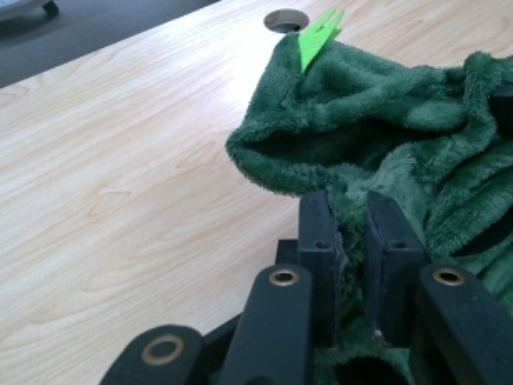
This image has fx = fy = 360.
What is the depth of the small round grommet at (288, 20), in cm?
39.2
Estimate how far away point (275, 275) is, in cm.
7.1
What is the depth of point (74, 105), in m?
0.32
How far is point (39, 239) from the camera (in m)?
0.24
